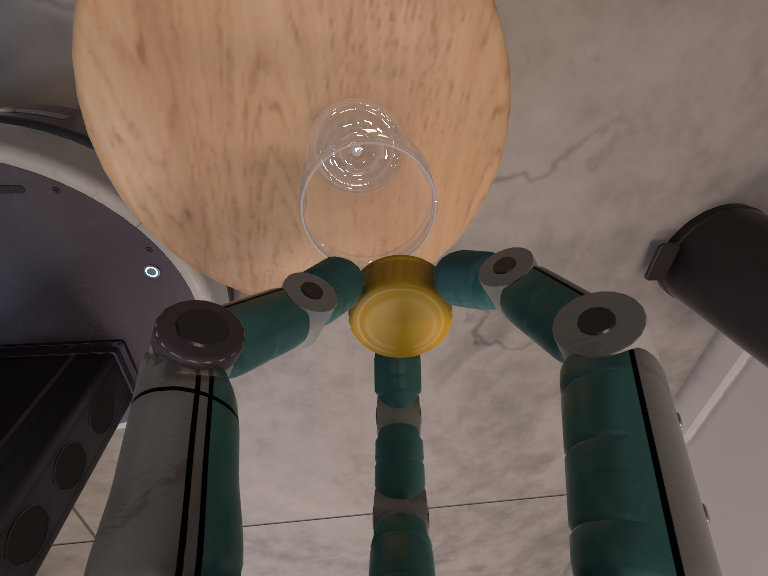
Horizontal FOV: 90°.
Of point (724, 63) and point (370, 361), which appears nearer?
point (724, 63)

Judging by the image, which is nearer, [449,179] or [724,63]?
[449,179]

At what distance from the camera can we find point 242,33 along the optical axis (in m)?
0.24

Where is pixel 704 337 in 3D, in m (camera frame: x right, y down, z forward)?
(0.905, 0.140, 1.095)

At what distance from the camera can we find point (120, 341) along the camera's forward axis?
58.9 centimetres

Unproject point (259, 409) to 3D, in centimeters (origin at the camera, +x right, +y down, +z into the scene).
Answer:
(-33.9, 33.0, 105.4)

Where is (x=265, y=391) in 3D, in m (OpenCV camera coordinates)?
(-0.312, 0.272, 1.020)

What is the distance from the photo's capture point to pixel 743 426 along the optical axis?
1.03 meters

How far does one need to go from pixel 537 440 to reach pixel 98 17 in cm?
141.2

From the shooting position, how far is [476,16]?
0.796 feet

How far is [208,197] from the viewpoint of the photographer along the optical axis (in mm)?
287

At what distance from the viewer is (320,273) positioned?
3.89 inches

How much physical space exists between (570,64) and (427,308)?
0.76m

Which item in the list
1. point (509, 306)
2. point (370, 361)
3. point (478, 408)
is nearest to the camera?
point (509, 306)

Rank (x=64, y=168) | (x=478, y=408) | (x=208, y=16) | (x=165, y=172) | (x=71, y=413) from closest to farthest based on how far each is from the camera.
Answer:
(x=208, y=16)
(x=165, y=172)
(x=64, y=168)
(x=71, y=413)
(x=478, y=408)

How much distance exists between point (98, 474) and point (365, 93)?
1368 millimetres

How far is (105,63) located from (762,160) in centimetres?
113.4

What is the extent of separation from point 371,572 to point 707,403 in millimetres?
1415

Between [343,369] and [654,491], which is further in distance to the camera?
[343,369]

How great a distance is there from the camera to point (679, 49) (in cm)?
68.1

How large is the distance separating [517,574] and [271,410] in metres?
1.62

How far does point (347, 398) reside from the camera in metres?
1.07

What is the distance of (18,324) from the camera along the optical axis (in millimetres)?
559
